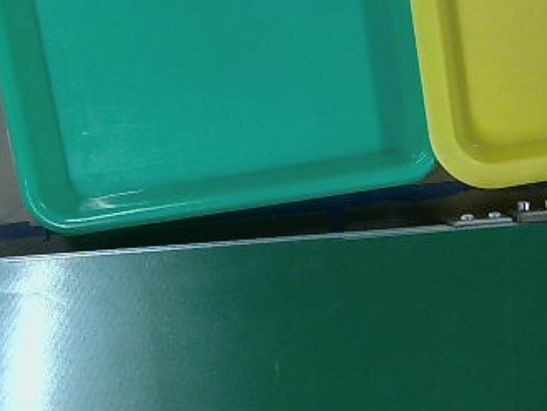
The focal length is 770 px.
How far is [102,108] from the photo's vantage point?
0.486 metres

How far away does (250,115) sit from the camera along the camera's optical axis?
478mm

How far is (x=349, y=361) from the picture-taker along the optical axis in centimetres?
41.0

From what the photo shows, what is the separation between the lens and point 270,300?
412 millimetres

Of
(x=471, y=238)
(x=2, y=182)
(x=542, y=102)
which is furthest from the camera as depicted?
(x=2, y=182)

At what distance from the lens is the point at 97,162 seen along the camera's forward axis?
1.600ft

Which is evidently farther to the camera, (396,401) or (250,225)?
(250,225)

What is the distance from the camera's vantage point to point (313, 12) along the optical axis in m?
0.471

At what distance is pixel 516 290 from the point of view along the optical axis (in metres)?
0.400

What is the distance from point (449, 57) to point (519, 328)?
162 mm

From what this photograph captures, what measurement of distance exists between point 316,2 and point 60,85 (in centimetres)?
16.2

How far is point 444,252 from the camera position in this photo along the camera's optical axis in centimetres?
40.2

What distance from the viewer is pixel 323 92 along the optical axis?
18.63 inches

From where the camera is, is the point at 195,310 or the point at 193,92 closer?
the point at 195,310

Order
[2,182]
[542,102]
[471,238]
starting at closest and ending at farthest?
[471,238] < [542,102] < [2,182]

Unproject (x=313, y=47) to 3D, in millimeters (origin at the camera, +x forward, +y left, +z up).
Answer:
(472, -24, 94)

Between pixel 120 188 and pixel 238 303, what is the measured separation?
122mm

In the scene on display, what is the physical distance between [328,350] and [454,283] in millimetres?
77

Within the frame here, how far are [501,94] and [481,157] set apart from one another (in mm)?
45

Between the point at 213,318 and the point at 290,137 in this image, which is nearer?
the point at 213,318

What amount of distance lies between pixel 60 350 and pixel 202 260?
0.092 meters

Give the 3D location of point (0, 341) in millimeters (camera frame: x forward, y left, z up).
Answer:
(427, 147, -74)

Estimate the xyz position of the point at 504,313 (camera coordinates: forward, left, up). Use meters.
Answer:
(0.401, -0.123, -0.057)
